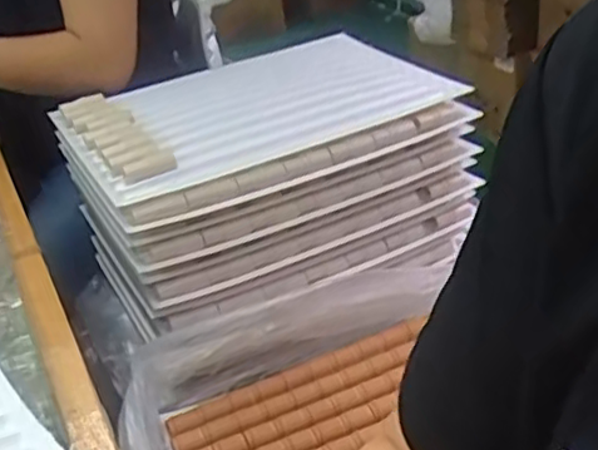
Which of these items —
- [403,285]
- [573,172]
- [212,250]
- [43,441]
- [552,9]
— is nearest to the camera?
[573,172]

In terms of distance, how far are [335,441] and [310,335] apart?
0.516 feet

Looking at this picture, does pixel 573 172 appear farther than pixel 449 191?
No

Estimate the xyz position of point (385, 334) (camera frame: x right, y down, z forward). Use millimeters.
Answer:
(105, 133, 922)

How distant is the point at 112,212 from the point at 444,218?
43.2 cm

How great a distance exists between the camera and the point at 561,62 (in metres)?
0.259

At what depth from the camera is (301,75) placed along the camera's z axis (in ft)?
3.313

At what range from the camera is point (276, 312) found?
875 mm

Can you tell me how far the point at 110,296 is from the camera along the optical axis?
1.059 m

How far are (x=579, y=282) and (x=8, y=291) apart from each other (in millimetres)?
618

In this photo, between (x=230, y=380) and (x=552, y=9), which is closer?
(x=230, y=380)

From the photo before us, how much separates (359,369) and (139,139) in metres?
0.364

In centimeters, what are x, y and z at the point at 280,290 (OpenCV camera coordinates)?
(-2.2, 7.6, 88.7)

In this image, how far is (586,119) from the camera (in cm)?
23.1

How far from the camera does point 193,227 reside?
79.9 centimetres

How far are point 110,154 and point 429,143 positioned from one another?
1.234 ft

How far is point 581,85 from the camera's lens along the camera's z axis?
9.44 inches

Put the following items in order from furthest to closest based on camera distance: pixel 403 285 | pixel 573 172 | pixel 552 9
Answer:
pixel 552 9 → pixel 403 285 → pixel 573 172

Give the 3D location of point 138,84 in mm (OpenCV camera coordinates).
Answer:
(-228, -200, 1070)

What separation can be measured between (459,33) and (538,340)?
218.6cm

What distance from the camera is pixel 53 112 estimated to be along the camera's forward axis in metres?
0.983

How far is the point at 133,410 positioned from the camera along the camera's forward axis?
0.752 metres

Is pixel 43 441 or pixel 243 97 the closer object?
pixel 43 441
